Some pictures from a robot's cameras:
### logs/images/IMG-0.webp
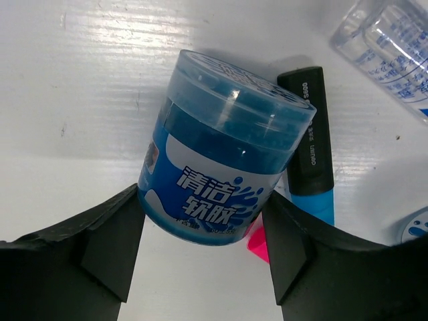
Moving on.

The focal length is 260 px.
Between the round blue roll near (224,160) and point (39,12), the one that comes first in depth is the round blue roll near (224,160).
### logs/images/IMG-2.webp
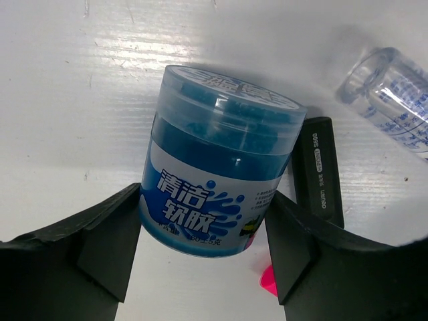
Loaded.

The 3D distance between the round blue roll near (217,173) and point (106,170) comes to 4 in.
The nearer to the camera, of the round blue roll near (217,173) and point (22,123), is the round blue roll near (217,173).
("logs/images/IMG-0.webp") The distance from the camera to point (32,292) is 2 in.
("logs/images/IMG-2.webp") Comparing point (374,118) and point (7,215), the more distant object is point (7,215).
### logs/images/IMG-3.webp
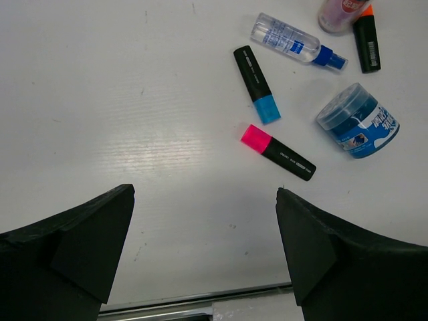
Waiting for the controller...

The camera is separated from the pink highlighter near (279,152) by 13 in.
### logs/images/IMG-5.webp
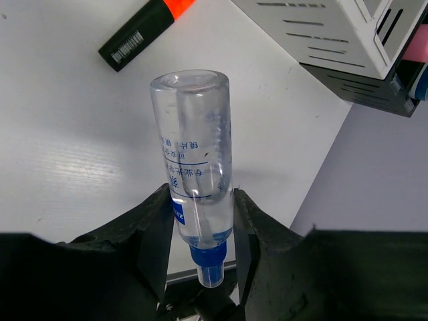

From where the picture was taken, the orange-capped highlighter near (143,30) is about 9 in away.
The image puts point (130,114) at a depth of 11 in.
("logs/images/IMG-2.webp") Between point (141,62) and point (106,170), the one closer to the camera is point (141,62).
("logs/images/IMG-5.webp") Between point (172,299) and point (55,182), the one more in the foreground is point (55,182).
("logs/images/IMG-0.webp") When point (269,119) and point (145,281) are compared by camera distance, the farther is point (145,281).
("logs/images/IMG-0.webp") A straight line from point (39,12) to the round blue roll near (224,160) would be 5 in long.
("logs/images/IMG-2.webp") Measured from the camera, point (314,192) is 6 in away.
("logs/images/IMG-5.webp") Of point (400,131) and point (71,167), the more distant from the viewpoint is point (400,131).
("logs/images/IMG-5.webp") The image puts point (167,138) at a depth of 4 in.
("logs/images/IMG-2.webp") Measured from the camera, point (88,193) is 7 in away.
